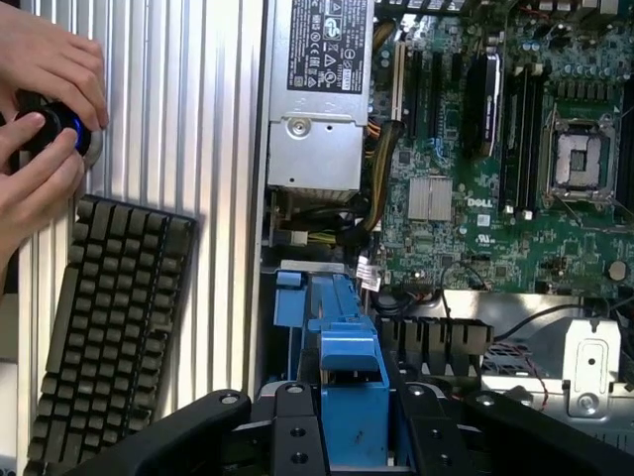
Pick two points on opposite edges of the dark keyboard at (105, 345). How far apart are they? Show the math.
Real size ≈ 12.0 cm
Opposite edges: (52, 334), (165, 358)
Size in pixels = √((165 − 52)² + (358 − 334)²) = 116 px
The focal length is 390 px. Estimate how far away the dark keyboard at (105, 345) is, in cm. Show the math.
Distance = focal length × real size / size in pixels = 390 × 12.0 / 116 = 40.3 cm
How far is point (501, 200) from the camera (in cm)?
40.7
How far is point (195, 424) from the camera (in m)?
0.09
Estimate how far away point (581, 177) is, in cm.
40.8
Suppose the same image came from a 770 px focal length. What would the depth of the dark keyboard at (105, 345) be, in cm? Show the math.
Distance = focal length × real size / size in pixels = 770 × 12.0 / 116 = 79.7 cm
